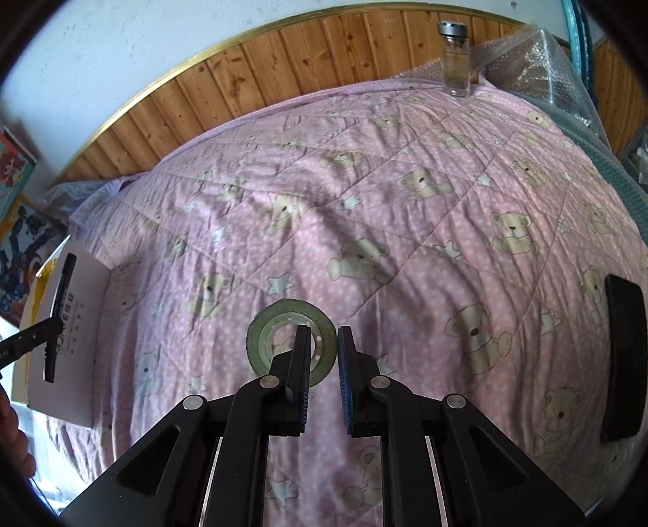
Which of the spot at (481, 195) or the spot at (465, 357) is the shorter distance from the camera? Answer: The spot at (465, 357)
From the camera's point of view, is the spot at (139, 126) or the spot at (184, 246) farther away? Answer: The spot at (139, 126)
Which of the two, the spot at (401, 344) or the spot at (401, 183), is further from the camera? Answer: The spot at (401, 183)
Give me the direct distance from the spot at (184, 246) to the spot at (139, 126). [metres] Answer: 0.516m
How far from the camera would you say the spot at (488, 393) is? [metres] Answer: 0.136m
